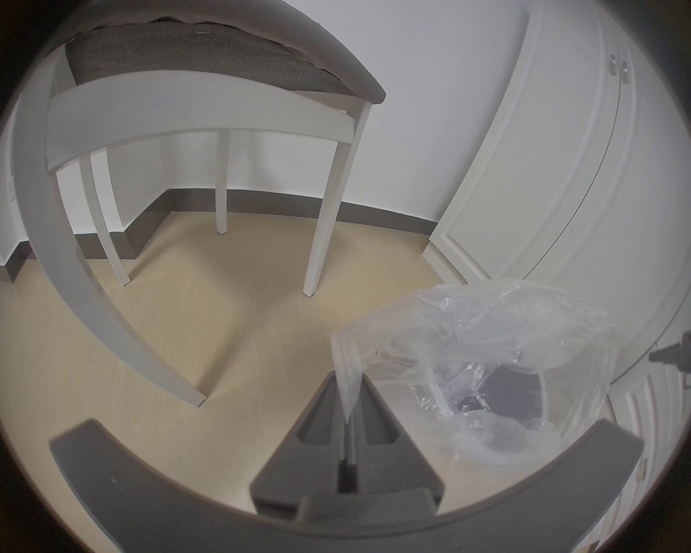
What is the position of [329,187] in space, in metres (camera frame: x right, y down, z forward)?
(-0.026, -0.151, 0.294)

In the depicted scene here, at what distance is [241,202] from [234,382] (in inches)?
24.38

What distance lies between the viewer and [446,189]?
832 mm

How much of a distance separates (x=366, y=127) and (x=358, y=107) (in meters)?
0.459

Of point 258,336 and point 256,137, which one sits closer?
point 258,336

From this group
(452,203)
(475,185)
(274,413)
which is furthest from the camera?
(452,203)

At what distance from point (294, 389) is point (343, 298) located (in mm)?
261

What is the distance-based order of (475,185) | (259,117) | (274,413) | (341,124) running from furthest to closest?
(475,185) → (274,413) → (341,124) → (259,117)

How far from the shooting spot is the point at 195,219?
547 mm

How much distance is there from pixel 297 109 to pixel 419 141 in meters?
0.725

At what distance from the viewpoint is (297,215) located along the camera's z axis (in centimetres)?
73.6

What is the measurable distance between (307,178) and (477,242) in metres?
0.655

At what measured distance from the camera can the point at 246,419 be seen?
23.6cm

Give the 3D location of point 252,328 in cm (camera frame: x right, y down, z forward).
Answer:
(-19.4, 10.8, 35.8)

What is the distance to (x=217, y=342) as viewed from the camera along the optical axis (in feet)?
1.018

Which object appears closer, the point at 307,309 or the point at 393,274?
the point at 307,309

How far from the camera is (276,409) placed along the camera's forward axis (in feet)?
0.870

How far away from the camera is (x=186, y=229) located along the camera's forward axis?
1.625 ft

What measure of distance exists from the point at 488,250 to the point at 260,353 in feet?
2.320

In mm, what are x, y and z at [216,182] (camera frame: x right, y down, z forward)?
(-364, -267, 428)

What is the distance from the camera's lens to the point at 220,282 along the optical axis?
41.0 centimetres

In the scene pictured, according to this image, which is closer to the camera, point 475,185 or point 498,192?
point 498,192

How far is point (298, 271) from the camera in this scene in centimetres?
51.8
